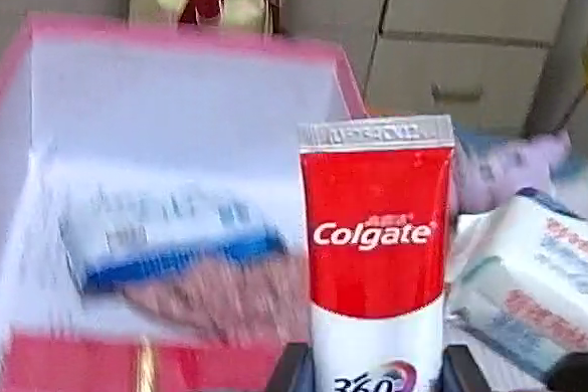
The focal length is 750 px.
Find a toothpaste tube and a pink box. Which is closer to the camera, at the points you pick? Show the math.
Toothpaste tube: pixel (376, 181), depth ≈ 14.3 cm
Pink box: pixel (86, 100), depth ≈ 46.9 cm
Depths: 14.3 < 46.9
Closer to the camera: toothpaste tube
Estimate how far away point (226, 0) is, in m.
0.903
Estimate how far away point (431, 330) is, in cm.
14.7
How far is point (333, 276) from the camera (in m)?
0.145
